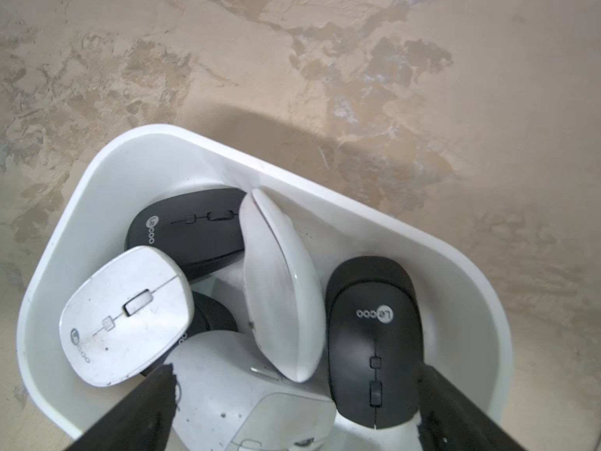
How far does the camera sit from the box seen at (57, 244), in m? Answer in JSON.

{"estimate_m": 0.167}

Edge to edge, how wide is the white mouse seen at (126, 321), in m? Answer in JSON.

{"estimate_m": 0.087}

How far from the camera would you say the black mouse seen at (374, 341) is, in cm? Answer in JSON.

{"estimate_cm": 15.8}

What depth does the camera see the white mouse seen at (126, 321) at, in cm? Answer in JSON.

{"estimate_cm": 15.1}

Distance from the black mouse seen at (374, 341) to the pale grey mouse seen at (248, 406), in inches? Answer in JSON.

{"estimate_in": 3.1}

